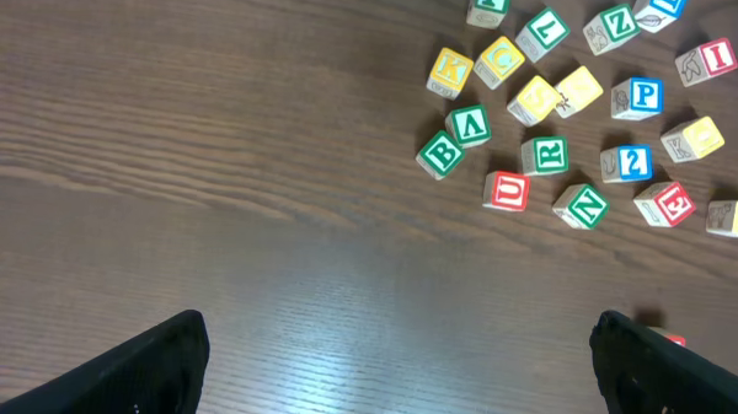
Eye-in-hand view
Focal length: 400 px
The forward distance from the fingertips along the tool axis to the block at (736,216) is 23.5 cm.
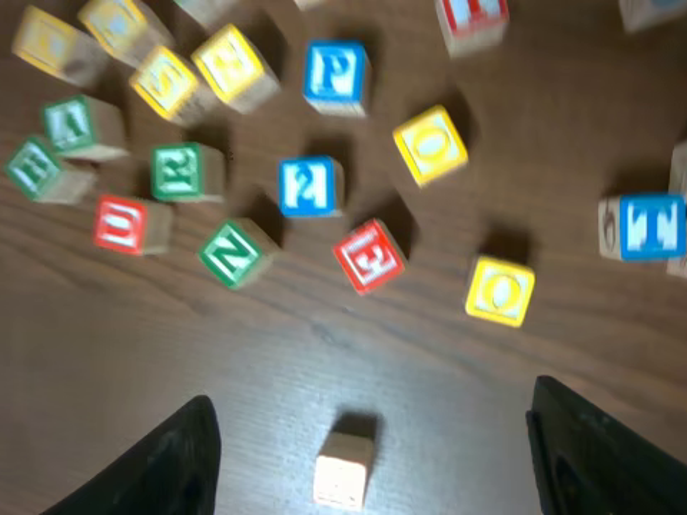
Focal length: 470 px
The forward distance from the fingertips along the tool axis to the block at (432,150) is 16.9 cm.
